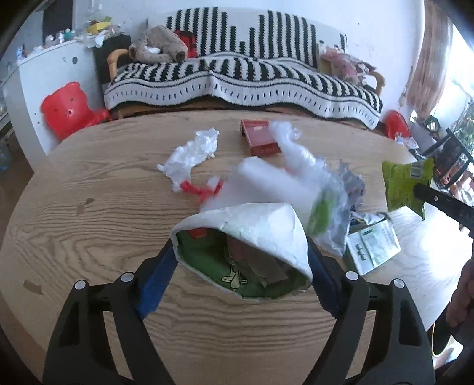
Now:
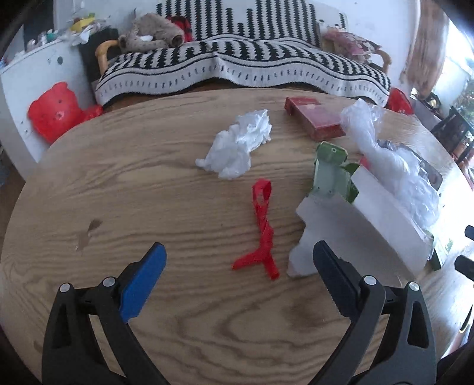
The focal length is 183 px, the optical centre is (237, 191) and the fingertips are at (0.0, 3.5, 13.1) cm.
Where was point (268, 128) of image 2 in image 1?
[214, 145]
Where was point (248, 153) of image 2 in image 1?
[191, 167]
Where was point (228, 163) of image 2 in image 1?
[177, 173]
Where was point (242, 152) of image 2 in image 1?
[187, 165]
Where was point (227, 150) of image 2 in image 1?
[178, 163]
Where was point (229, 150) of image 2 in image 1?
[179, 163]
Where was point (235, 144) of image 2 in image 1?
[184, 158]
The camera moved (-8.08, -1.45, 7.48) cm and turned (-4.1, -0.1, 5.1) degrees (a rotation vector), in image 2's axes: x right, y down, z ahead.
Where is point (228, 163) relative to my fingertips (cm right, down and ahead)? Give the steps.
In image 1: (177, 173)
Lens distortion: too large to triangulate
Estimated depth ≈ 16.7 cm
Right of the camera = (x - centre x) × depth / focal length = (228 - 237) × 16.7 / 183 = -0.8 cm
Down from the camera = (y - centre y) × depth / focal length = (163 - 191) × 16.7 / 183 = -2.6 cm
Offset = (right, down, depth) - fingertips = (-0.8, -2.6, 16.7) - (0.0, 3.5, 13.1) = (-0.8, -6.1, 3.6) cm
Is that point where the fingertips would close? no
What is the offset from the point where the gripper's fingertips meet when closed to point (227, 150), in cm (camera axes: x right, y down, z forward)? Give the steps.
In image 1: (178, 163)
Lens distortion: too large to triangulate
Estimated depth ≈ 16.9 cm
Right of the camera = (x - centre x) × depth / focal length = (227 - 237) × 16.9 / 183 = -0.9 cm
Down from the camera = (y - centre y) × depth / focal length = (150 - 191) × 16.9 / 183 = -3.8 cm
Offset = (right, down, depth) - fingertips = (-0.9, -3.8, 16.9) - (0.0, 3.5, 13.1) = (-0.9, -7.3, 3.8) cm
Is that point where the fingertips would close? no
